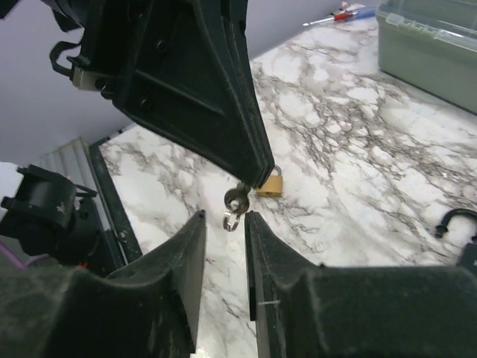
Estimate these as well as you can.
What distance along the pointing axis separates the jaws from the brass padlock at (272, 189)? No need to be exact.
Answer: ~18 cm
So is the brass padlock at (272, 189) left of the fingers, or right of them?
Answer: right
